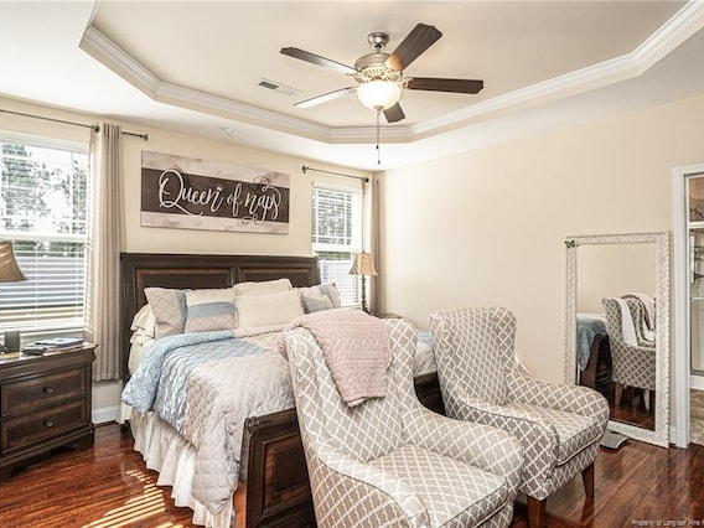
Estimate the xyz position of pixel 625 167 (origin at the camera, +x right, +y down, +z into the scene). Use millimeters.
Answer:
(2359, -828, 3531)

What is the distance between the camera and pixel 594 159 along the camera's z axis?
3.72 m

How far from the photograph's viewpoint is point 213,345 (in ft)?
10.0

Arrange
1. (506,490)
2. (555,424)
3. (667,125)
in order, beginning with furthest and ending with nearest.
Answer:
1. (667,125)
2. (555,424)
3. (506,490)

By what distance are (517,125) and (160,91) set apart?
10.4ft

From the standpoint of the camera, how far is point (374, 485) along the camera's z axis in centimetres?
153

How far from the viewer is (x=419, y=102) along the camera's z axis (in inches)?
147

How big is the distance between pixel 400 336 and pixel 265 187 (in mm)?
3074

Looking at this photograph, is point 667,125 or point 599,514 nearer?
point 599,514

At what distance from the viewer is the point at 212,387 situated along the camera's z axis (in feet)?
7.18

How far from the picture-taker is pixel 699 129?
3139 millimetres

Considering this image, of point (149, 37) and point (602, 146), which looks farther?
point (602, 146)

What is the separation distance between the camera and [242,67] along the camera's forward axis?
3191 mm

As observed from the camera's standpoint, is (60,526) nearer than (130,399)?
Yes

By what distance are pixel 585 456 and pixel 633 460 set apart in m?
1.04

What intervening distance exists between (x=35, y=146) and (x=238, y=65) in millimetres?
1871

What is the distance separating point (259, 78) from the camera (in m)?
3.39

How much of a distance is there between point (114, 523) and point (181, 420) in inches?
23.4

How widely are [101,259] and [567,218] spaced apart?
13.9 ft

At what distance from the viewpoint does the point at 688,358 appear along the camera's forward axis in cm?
319

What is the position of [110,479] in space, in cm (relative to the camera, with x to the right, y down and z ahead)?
(-157, 140, 280)

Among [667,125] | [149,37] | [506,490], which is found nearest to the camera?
[506,490]

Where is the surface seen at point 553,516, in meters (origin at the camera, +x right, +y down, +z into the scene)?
(1.13, 1.42, 2.31)
